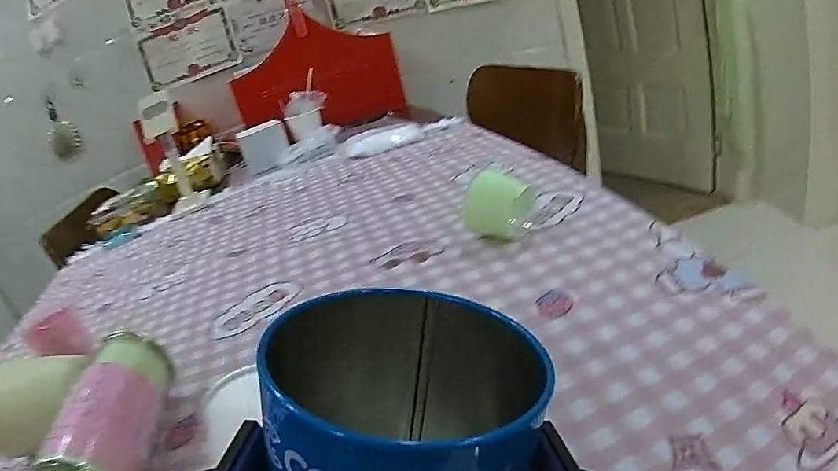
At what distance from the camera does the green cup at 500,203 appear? 15.5 in
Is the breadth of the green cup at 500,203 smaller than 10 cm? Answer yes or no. Yes
